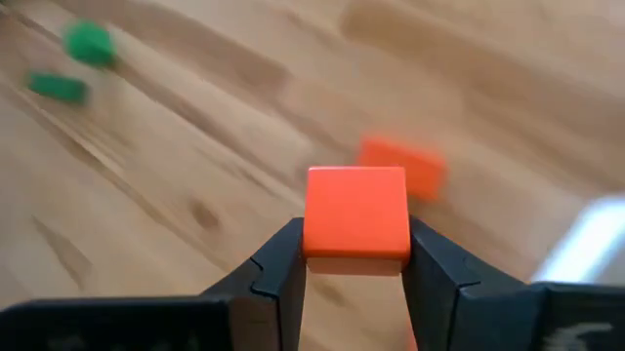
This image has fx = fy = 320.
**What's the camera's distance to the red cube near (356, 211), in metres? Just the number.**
0.090

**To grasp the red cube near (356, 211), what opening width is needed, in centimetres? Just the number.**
2.9

